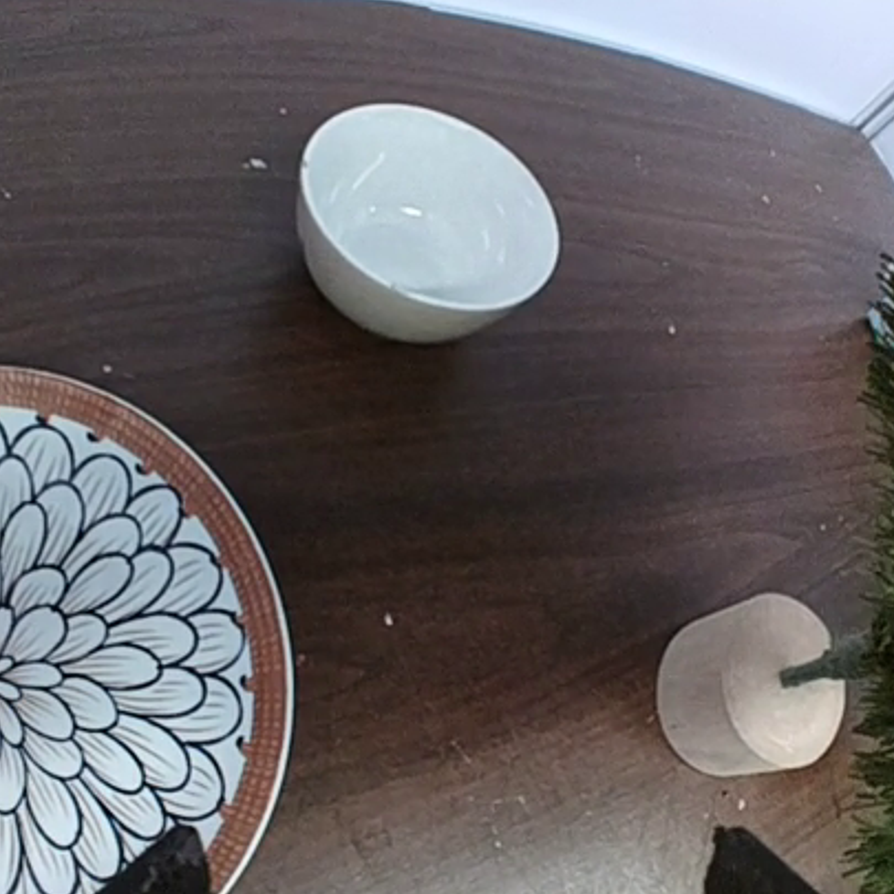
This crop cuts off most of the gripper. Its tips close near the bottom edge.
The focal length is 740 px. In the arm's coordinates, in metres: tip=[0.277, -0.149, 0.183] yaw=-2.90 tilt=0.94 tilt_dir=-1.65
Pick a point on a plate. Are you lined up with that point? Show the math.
Plate: at (7, 647)
Spot straight below the gripper: (267, 836)
Offset right in the image ≈ -0.097 m
Offset up in the image ≈ 0.053 m
Image right, in the arm's axes = (cos(yaw), sin(yaw)) = (cos(-2.90), sin(-2.90)) = (-0.971, -0.239)
Image up, in the arm's axes = (-sin(yaw), cos(yaw)) = (0.239, -0.971)
Move = offset right × image right + offset up × image up = -0.097 × (-0.971, -0.239) + 0.053 × (0.239, -0.971) = (0.107, -0.028) m
Goal = tip + move = (0.277, -0.149) + (0.107, -0.028) = (0.384, -0.177) m
Distance to move = √(0.107² + (-0.028)²) = 0.111 m
Lined up (within 0.02 m)? 0.111 ≥ 0.02, so no
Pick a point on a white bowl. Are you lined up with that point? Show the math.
White bowl: at (429, 235)
Spot straight below the gripper: (267, 836)
Offset right in the image ≈ 0.045 m
Offset up in the image ≈ 0.269 m
Image right, in the arm's axes = (cos(yaw), sin(yaw)) = (cos(-2.90), sin(-2.90)) = (-0.971, -0.239)
Image up, in the arm's axes = (-sin(yaw), cos(yaw)) = (0.239, -0.971)
Move = offset right × image right + offset up × image up = 0.045 × (-0.971, -0.239) + 0.269 × (0.239, -0.971) = (0.021, -0.272) m
Goal = tip + move = (0.277, -0.149) + (0.021, -0.272) = (0.298, -0.421) m
Distance to move = √(0.021² + (-0.272)²) = 0.273 m
Lined up (within 0.02 m)? 0.273 ≥ 0.02, so no
